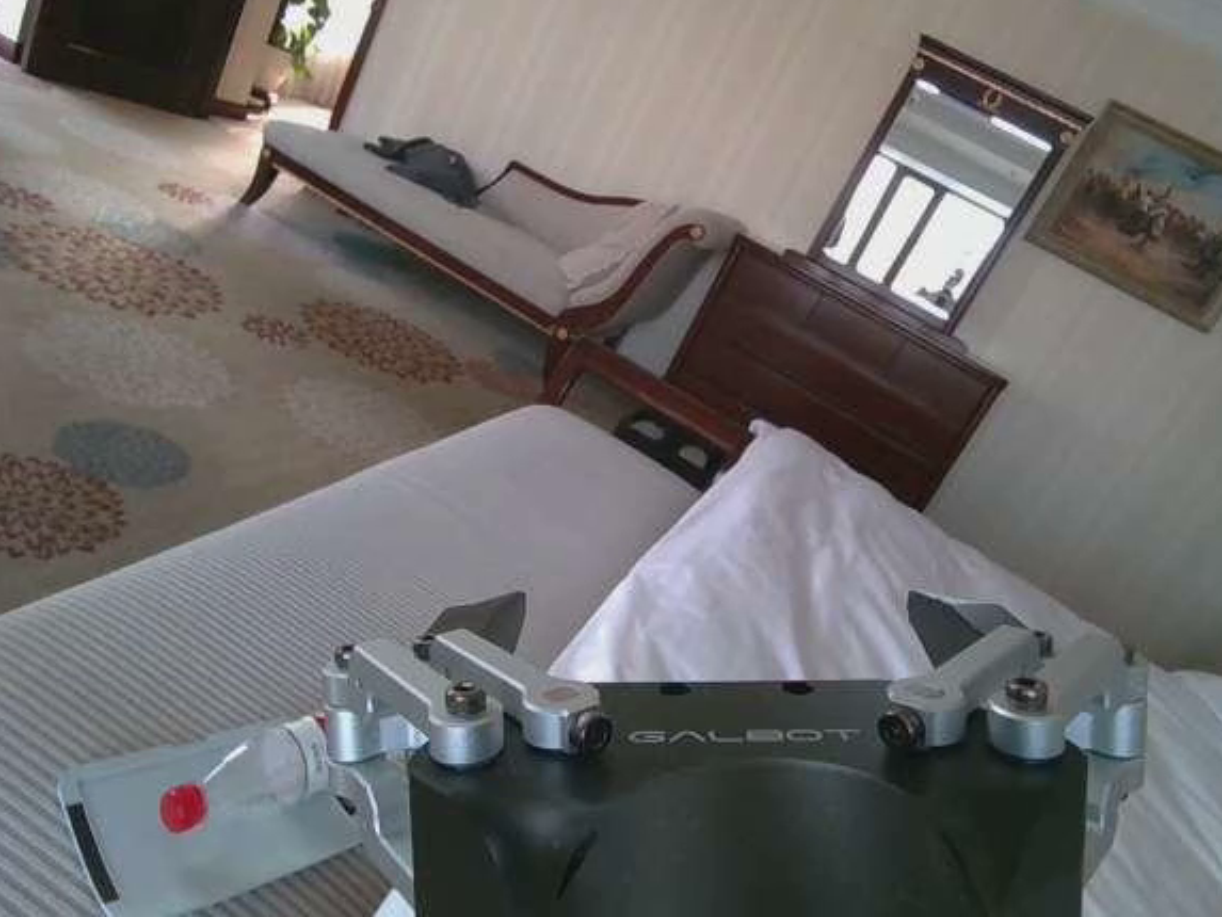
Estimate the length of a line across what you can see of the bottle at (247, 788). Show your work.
Physical span ≈ 5.3 cm
Endpoints: (230, 753), (260, 812)
Apparent span = sqrt((260 - 230)^2 + (812 - 753)^2) = 66 px
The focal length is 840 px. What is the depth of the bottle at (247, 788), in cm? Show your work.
Distance from the camera = focal length * physical span / apparent span = 840 * 5.3 / 66 = 67.5 cm
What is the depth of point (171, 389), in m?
1.983
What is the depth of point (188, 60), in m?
4.101
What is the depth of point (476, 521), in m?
1.236
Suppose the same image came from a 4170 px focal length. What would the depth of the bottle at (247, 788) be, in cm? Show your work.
Distance from the camera = focal length * physical span / apparent span = 4170 * 5.3 / 66 = 334.9 cm
